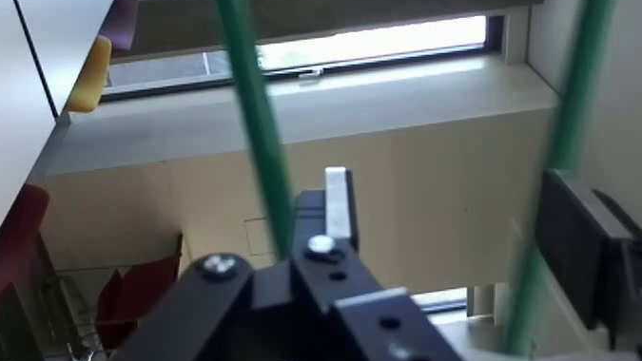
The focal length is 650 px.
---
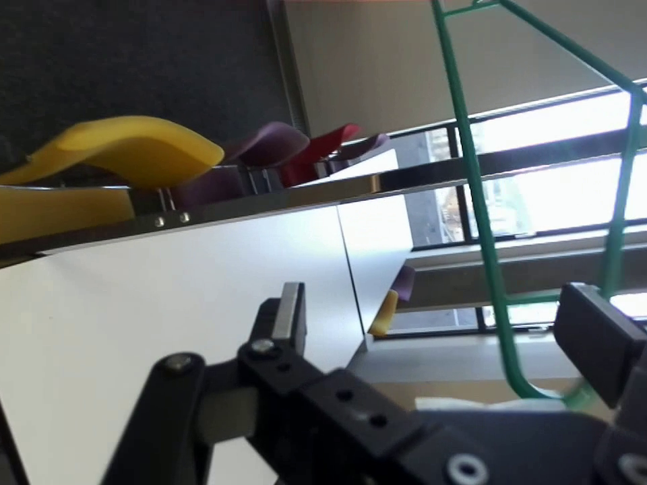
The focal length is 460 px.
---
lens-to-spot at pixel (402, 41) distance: 11.6 ft
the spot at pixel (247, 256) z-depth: 4.2 ft
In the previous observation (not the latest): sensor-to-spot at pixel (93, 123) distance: 12.2 ft
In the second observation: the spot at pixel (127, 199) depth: 4.4 ft
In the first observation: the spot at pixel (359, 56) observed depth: 13.0 ft
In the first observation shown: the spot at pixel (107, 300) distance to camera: 10.4 ft
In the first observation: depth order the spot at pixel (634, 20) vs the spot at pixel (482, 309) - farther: the spot at pixel (482, 309)
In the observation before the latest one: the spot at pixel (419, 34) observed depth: 12.9 ft
